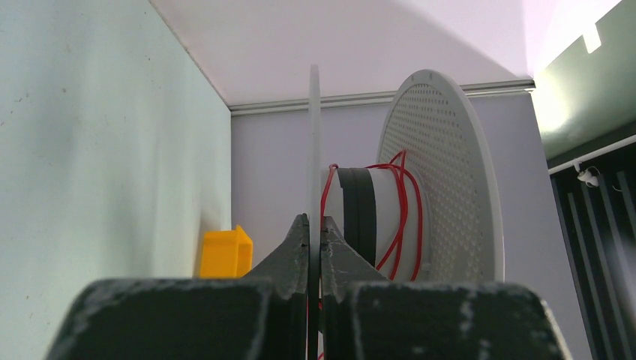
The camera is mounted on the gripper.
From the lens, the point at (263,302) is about 0.03 metres away.
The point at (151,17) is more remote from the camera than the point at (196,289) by 0.53 metres.
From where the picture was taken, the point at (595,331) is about 2.17 metres away.
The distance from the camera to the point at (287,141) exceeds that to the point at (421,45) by 0.23 metres.
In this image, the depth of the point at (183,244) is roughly 0.61 metres.
